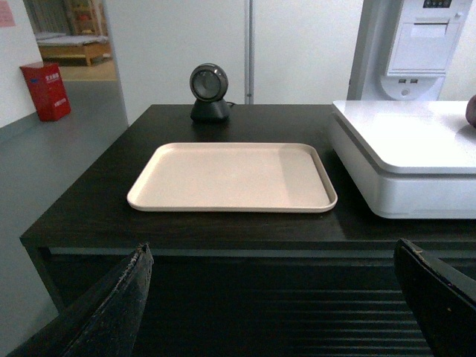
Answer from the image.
- what sideways move puts the gripper in line with the beige tray (centimetres)?
- left: 9.8 cm
- Find the depth of the beige tray. [centimetres]
- 50.2 cm
- Which way to the white scale from the tool tip, left or right?
- right
- how far in front of the tool tip is the white scale, along the approach
[centimetres]
- 24.1 cm
